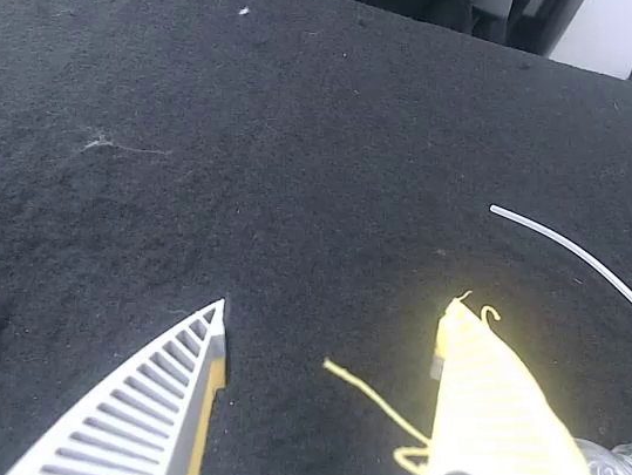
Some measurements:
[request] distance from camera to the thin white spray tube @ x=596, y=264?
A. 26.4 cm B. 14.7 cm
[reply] A
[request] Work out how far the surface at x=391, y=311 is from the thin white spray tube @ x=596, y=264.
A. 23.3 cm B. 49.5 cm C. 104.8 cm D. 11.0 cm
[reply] D
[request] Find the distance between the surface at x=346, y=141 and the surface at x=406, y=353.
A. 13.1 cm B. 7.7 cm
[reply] A
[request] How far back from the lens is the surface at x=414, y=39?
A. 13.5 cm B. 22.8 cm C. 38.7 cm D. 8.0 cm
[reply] C
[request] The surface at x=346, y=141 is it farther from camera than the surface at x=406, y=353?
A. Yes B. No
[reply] A
